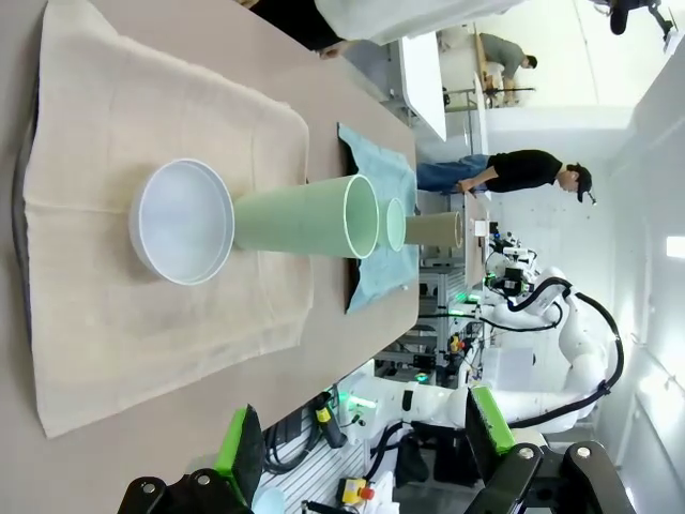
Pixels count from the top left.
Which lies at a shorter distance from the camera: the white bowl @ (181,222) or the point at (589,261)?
the white bowl @ (181,222)

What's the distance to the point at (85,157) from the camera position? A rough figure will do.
284 millimetres

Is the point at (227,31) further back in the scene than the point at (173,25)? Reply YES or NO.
YES

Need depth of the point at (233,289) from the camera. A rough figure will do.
492 millimetres

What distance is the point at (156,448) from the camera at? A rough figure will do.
387 millimetres

